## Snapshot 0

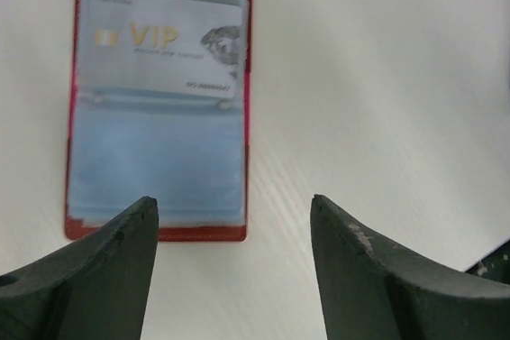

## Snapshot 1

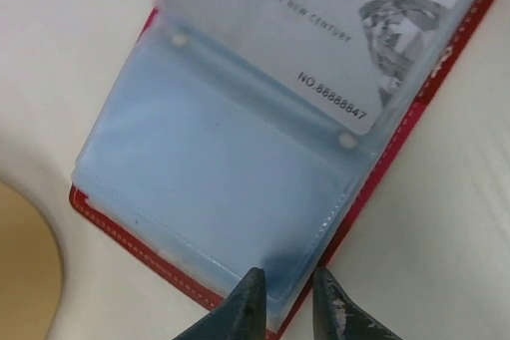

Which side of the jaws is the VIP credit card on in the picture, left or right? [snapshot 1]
right
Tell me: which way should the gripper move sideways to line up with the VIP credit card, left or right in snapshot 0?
left
